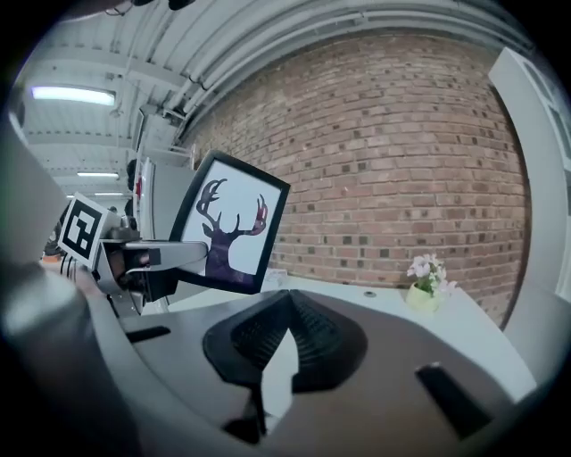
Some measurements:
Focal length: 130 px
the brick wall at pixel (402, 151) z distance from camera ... 46.5cm.
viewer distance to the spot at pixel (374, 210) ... 56.3cm.
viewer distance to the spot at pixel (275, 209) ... 20.8cm.
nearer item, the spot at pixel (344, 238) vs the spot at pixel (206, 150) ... The spot at pixel (344, 238).
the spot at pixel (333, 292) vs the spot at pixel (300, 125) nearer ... The spot at pixel (333, 292).
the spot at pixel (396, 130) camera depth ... 46.1cm.
